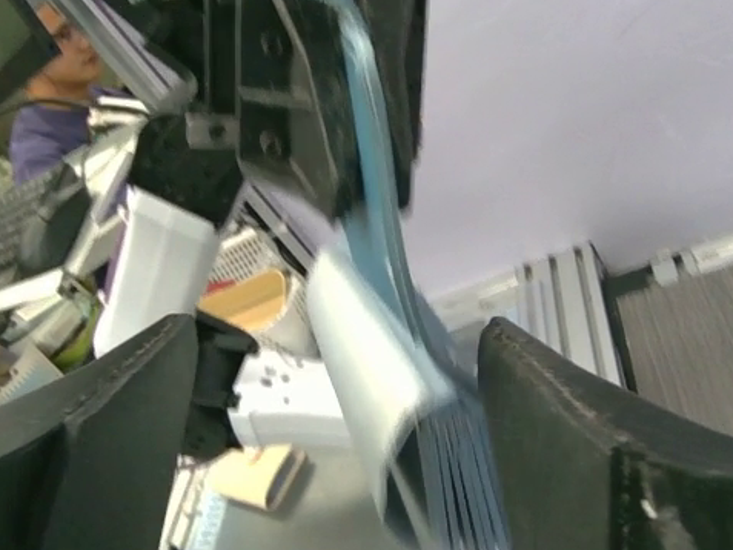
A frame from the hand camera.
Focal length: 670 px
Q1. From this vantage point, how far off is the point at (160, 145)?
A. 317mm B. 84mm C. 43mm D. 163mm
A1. A.

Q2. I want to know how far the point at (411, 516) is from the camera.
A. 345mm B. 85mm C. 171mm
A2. C.

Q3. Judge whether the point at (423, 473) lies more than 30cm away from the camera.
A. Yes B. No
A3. B.

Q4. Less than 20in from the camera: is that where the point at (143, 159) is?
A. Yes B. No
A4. A.

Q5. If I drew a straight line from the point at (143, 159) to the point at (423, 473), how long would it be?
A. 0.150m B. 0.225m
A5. B.

